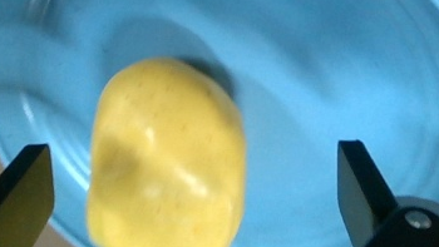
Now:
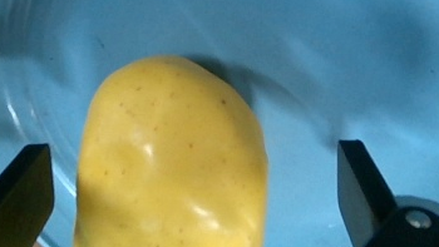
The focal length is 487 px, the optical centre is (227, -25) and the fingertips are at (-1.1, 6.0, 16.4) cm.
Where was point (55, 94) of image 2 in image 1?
[65, 93]
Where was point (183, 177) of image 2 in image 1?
[178, 154]
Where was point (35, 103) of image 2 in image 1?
[48, 101]
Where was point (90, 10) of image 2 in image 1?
[95, 21]
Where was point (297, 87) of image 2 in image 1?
[268, 79]
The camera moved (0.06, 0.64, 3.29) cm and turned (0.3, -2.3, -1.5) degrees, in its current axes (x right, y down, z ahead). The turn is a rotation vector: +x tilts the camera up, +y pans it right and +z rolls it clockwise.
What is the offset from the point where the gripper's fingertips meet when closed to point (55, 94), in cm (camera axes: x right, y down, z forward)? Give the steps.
Match in image 1: (65, 93)
Lens distortion: small
With the camera's turn undone = (65, 93) rotated by (-0.3, 2.3, 1.5) degrees = (83, 90)
Shift in x = 83 - 55 = 28 px
Pixels from centre = 83 - 227 = -144 px
Depth = (focal length * move right - pixels from centre * move ahead) / shift = (487 * 0.06 - (-144) * 3.29) / 28 = (29.22 - (-473.76)) / 28 = 502.98 / 28 = 18.0 cm
Right of the camera = (x - centre x) * depth / focal length = (55 - 227) * 18.0 / 487 = -6.4 cm
Down from the camera = (y - centre y) * depth / focal length = (94 - (-25)) * 18.0 / 487 = 4.4 cm
From the fingertips = (right, down, depth) - fingertips = (-6.4, 4.4, 18.0) - (-1.1, 6.0, 16.4) = (-5.3, -1.6, 1.6) cm
Would closing now pinch that exact spot? no
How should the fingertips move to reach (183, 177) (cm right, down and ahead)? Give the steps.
Match in image 1: (178, 154)
Lens distortion: small
With the camera's turn undone = (178, 154) rotated by (-0.3, 2.3, 1.5) degrees = (193, 155)
Shift in y = 155 - 177 = -22 px
Pixels from centre = 155 - (-25) = 180 px
Depth = (focal length * move down - pixels from centre * move ahead) / shift = (487 * 0.64 - 180 * 3.29) / (-22) = (311.68 - 592.2) / (-22) = -280.52 / (-22) = 12.8 cm
Right of the camera = (x - centre x) * depth / focal length = (183 - 227) * 12.8 / 487 = -1.2 cm
Down from the camera = (y - centre y) * depth / focal length = (177 - (-25)) * 12.8 / 487 = 5.3 cm
From the fingertips = (right, down, depth) - fingertips = (-1.2, 5.3, 12.8) - (-1.1, 6.0, 16.4) = (-0.1, -0.7, -3.6) cm
Would closing now pinch that exact spot? maybe
